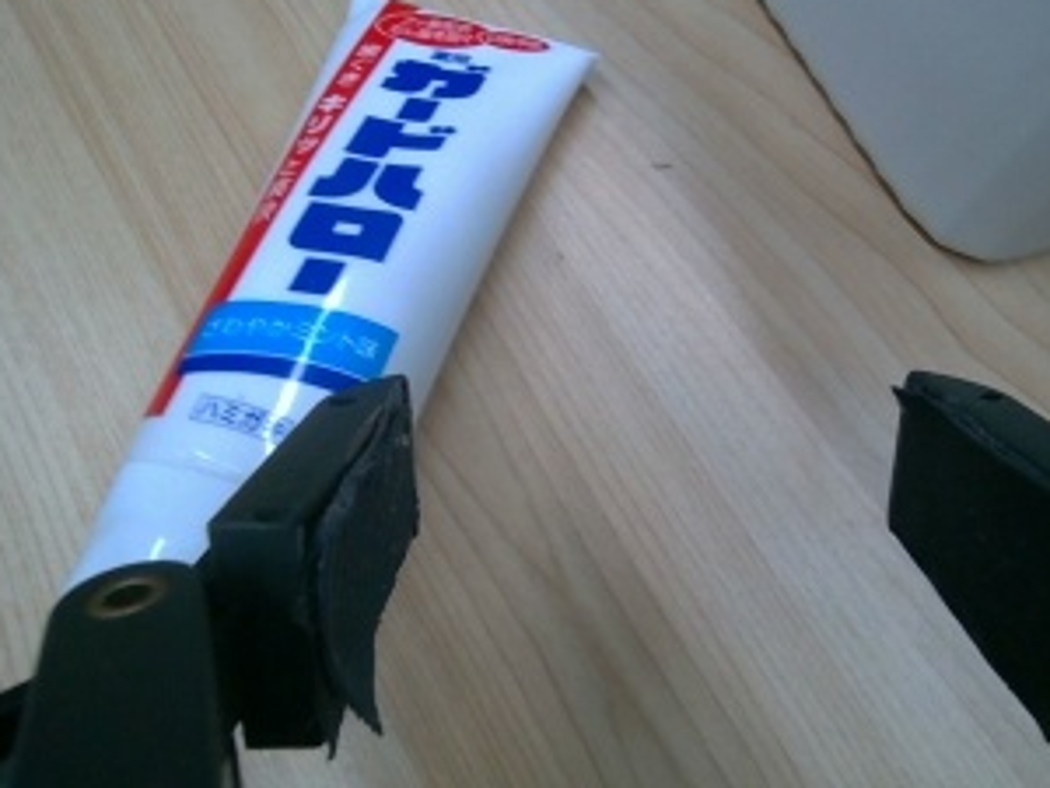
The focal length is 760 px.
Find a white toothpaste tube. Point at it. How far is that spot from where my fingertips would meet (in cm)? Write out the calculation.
Where the fingertips would meet: pixel (650, 411), depth ~ 11.2 cm
White toothpaste tube: pixel (446, 92), depth ~ 16.1 cm
Ahead = object depth - fingertip depth = 16.1 - 11.2 = 4.9 cm
Right of the fingertips ~ -3.9 cm
Down from the fingertips ~ -6.5 cm
Distance = sqrt(ahead**2 + right**2 + down**2) = sqrt(4.9**2 + (-3.9)**2 + (-6.5)**2) = 9.0 cm
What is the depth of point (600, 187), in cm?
18.2
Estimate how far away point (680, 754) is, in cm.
13.7
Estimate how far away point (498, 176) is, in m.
0.157
